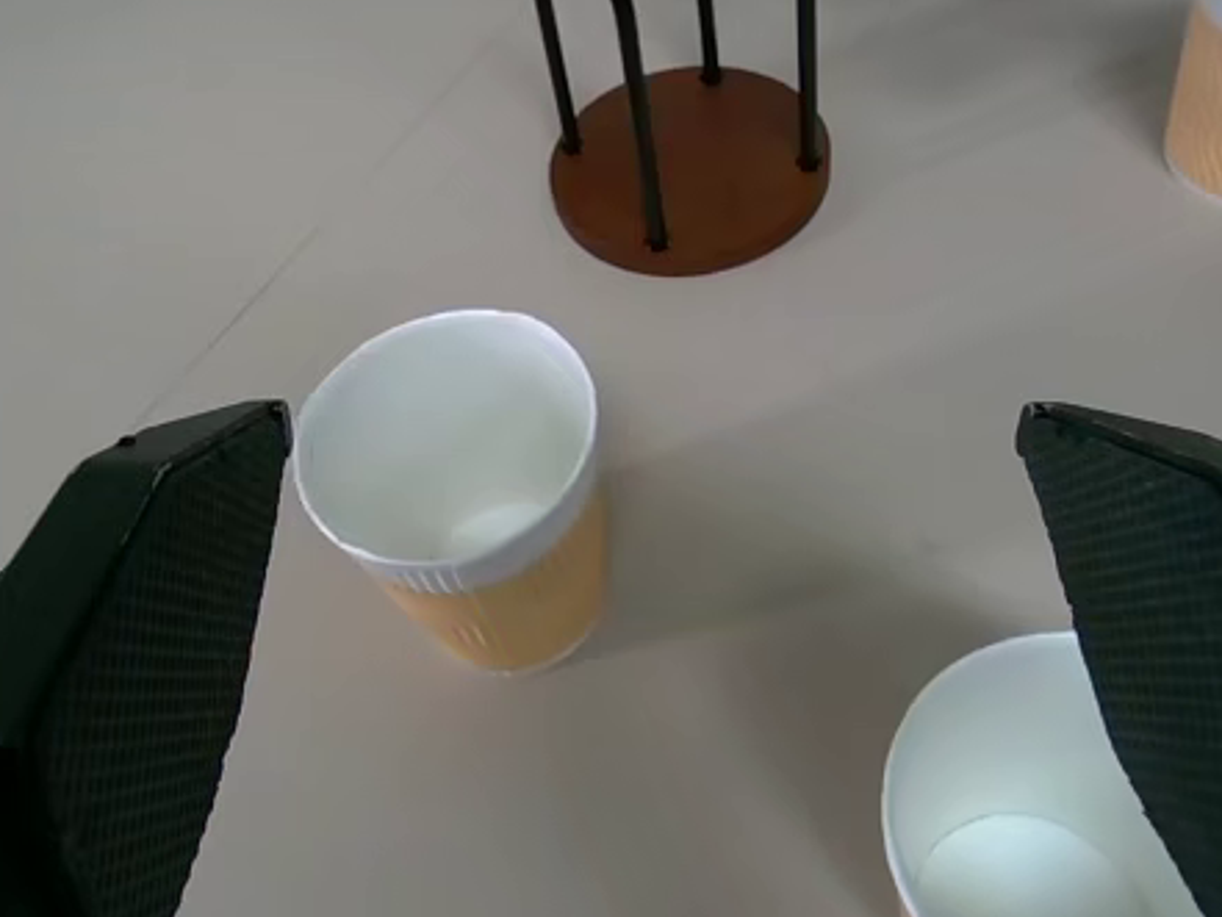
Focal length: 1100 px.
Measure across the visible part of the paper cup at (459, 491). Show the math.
Real size: about 6.8 cm
Endpoints: (305, 504), (598, 481)
Size in the image = sqrt((598 - 305)^2 + (504 - 481)^2) = 294 px
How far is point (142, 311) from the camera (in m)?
0.443
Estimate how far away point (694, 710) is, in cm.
29.6
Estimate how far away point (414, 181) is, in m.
0.452
